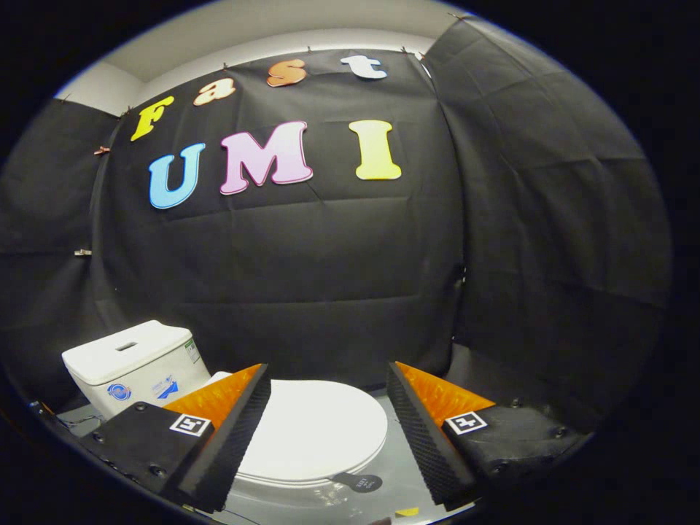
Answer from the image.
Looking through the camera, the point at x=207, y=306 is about 882 mm away.
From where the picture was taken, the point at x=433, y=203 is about 837 mm away.
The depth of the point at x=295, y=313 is 880 mm.
